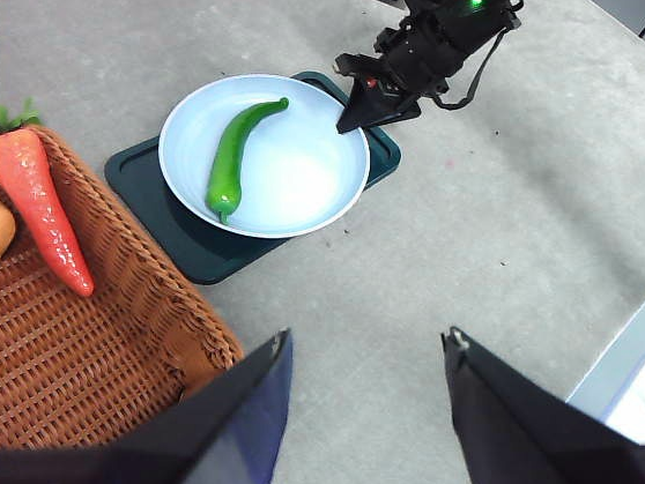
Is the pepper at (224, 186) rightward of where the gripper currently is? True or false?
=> false
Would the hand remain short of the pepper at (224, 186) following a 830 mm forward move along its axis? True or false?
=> false
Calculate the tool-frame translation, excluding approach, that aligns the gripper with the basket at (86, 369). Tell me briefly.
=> Go 21.0 cm left and 15.4 cm down.
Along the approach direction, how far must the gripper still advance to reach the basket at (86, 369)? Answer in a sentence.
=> The along-axis distance from the fingertips to the basket at (86, 369) works out to 21.6 cm.
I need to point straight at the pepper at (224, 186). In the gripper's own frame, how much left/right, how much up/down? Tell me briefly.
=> You'd move 13.2 cm left and 5.0 cm down.
